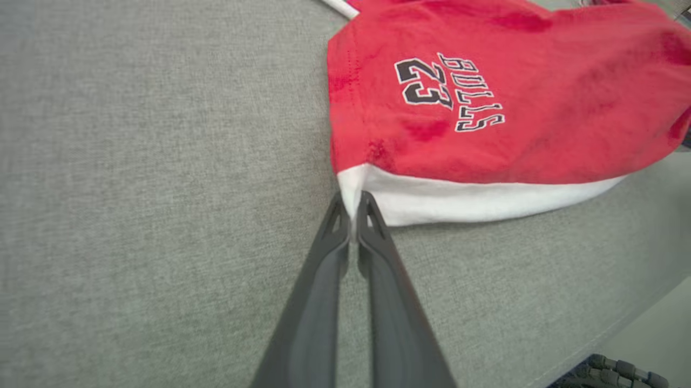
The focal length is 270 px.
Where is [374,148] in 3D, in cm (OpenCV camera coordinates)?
(1.4, -1.7, 12.0)

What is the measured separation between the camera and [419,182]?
0.428 feet

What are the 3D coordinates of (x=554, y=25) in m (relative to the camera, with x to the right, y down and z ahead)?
(0.162, -0.125, 0.196)

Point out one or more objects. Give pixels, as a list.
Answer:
- white hem band (459, 199)

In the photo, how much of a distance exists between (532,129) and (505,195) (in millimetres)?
43

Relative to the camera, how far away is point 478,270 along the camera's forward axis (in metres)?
0.138

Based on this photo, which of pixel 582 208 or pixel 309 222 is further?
pixel 582 208

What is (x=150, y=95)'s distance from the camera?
0.131 m

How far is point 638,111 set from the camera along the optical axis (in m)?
0.167

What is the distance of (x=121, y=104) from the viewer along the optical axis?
4.91 inches

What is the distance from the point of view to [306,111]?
0.482ft

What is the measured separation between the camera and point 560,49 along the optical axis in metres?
0.183

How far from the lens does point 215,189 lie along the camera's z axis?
0.392 ft

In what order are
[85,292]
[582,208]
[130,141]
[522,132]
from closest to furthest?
[85,292], [130,141], [522,132], [582,208]

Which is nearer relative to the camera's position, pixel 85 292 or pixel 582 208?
pixel 85 292

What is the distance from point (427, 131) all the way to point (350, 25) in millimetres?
88

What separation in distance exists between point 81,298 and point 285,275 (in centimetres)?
7.6

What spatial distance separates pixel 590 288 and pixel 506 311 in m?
0.070
